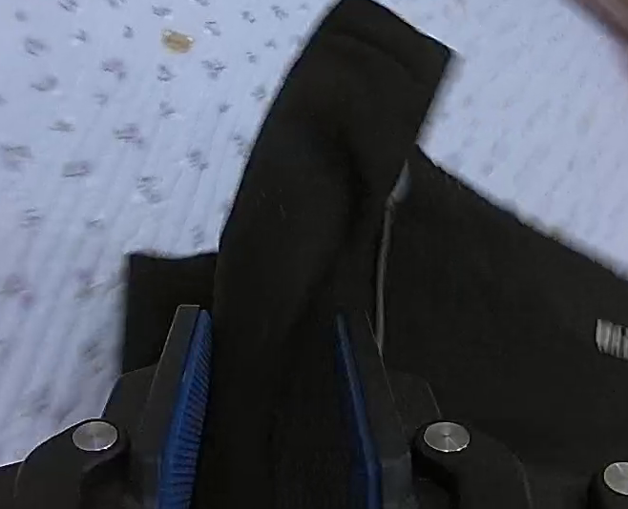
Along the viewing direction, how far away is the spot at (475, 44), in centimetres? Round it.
Approx. 59 cm.
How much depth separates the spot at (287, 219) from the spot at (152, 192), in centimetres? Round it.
Approx. 15 cm.
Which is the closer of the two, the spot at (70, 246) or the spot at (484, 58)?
The spot at (70, 246).
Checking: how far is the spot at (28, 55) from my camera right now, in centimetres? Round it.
Approx. 30 cm.
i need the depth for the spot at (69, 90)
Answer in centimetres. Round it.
Approx. 30 cm.
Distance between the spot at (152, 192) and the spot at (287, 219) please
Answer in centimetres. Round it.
Approx. 17 cm.
